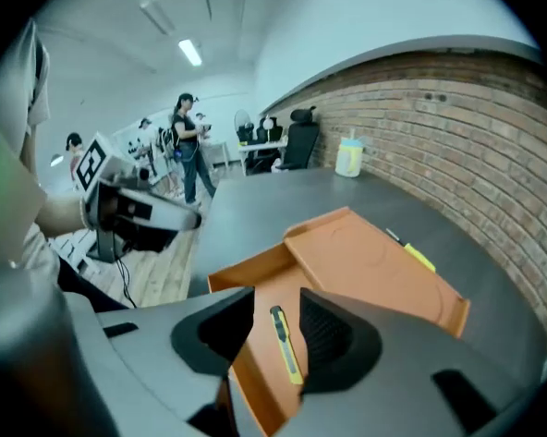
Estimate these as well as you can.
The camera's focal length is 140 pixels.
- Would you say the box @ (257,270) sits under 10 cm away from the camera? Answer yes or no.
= no
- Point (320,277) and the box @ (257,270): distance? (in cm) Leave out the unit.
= 10.0
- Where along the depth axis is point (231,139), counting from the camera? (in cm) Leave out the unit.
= 371.2
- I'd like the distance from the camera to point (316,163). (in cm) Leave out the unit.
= 145.1
